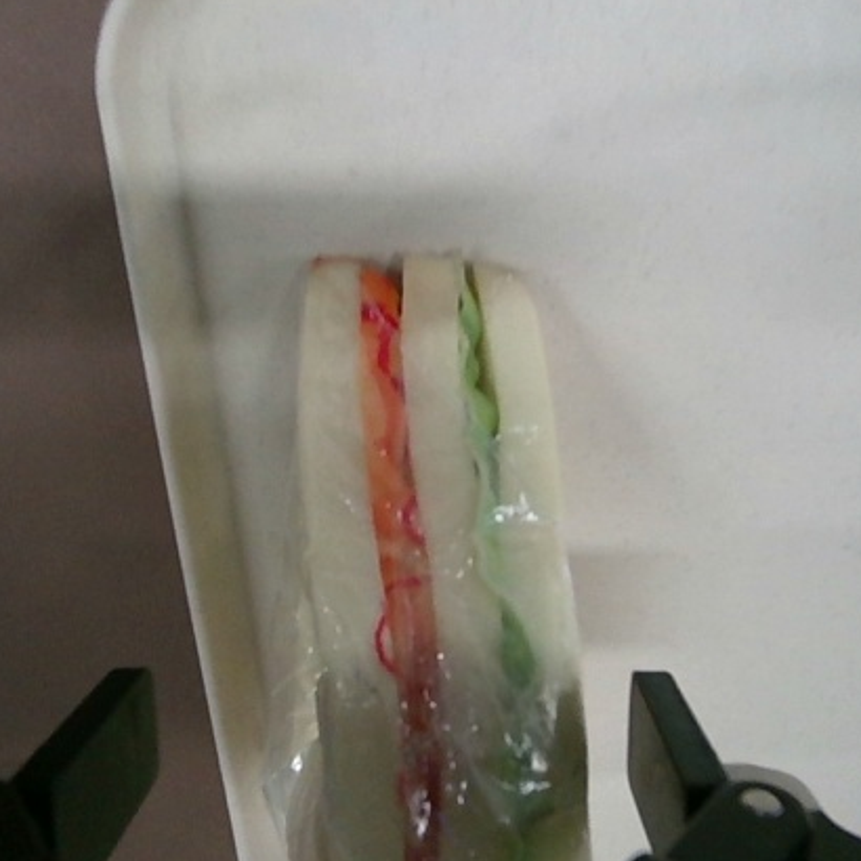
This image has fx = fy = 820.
What's the distance from the claw tips to the plastic-wrapped sandwich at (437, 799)? Roughly is fine.
0.03 m.
